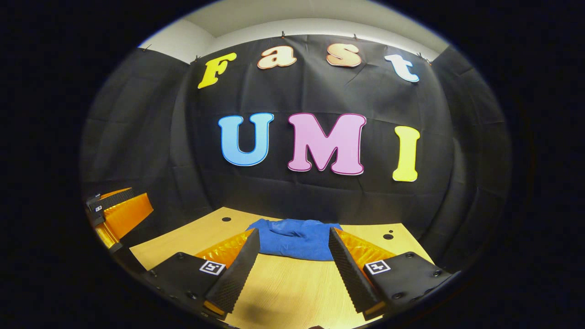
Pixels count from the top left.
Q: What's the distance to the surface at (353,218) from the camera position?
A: 26.7 inches
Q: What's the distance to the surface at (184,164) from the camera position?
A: 26.9 inches
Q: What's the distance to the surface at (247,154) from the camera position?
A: 27.8 inches
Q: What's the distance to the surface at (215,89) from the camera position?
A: 26.2 inches
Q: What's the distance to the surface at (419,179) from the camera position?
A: 22.3 inches
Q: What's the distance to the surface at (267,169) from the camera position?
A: 27.9 inches
